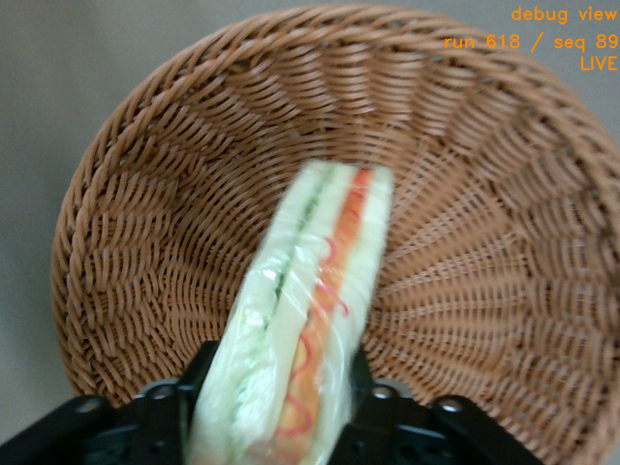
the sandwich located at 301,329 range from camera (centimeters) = 14.2
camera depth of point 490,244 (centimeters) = 21.0
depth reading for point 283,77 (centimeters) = 18.0
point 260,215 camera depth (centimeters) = 22.1
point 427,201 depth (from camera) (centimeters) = 21.0
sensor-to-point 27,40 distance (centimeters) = 22.5
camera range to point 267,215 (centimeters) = 22.0
